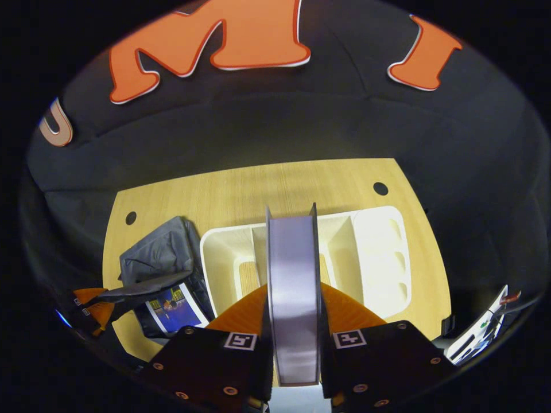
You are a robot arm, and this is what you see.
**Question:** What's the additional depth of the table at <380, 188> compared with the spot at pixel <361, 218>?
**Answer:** 23.3 cm

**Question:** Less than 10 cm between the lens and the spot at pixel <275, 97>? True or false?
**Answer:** false

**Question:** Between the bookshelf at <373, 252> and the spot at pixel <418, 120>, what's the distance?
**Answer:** 43.9 cm

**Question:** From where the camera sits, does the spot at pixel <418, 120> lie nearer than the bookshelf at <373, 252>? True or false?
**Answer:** false

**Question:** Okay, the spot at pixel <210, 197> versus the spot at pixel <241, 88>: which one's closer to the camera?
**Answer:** the spot at pixel <241, 88>

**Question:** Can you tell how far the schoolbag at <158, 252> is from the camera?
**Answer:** 39.4 cm

